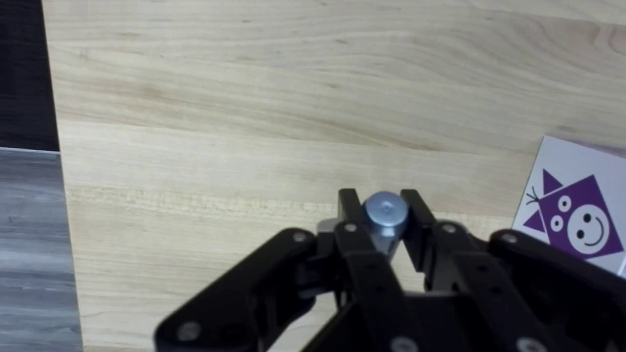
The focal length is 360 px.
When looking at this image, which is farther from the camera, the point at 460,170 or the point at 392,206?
the point at 460,170

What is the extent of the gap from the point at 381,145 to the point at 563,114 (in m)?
0.117

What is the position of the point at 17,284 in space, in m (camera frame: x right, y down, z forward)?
(-1.008, 0.365, 1.218)

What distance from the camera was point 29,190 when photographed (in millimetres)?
1117

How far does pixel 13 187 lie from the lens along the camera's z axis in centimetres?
111.2

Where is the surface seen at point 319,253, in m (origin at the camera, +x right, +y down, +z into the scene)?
(0.001, 0.026, 0.121)

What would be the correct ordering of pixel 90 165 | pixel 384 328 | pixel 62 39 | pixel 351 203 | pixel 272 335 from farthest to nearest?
pixel 90 165 → pixel 62 39 → pixel 351 203 → pixel 272 335 → pixel 384 328

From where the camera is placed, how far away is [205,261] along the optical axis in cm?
25.0

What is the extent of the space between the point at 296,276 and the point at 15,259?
1.478m

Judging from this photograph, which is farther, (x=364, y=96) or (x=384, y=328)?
(x=364, y=96)

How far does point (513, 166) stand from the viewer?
23.7 cm

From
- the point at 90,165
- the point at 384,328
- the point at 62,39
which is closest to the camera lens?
the point at 384,328

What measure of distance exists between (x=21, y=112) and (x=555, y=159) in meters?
1.312

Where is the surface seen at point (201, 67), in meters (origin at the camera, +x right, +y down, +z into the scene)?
(-0.066, -0.064, 0.210)

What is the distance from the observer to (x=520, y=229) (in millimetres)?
251

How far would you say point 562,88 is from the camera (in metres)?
0.223

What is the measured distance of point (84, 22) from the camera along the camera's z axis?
20.1 centimetres

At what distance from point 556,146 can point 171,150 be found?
0.775 feet

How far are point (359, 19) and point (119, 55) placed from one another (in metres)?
0.139

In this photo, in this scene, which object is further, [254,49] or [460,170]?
[460,170]

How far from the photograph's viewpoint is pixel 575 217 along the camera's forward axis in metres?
0.198

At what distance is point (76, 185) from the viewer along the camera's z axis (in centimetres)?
22.9

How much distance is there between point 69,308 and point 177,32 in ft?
4.651
